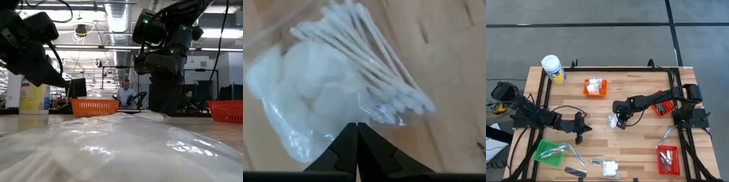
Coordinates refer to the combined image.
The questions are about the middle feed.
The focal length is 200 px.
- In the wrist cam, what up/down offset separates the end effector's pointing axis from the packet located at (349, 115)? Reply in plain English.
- About 0.3 cm up.
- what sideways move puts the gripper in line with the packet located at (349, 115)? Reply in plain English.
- 0.3 cm to the left, approximately.
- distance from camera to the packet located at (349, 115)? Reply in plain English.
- 11.9 cm, roughly.
